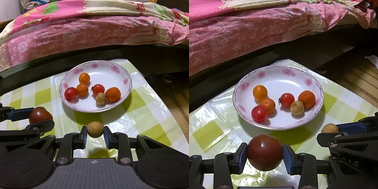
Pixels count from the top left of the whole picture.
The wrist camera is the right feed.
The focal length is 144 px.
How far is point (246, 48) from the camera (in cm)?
34.2
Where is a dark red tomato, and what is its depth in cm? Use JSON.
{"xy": [265, 153], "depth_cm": 13.5}
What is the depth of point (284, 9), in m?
0.36
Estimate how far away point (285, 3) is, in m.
0.37
